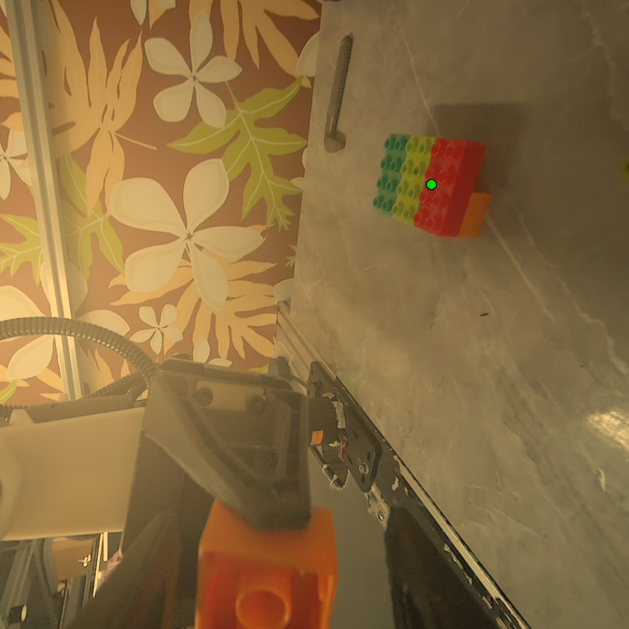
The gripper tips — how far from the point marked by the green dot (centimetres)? 27.6 centimetres
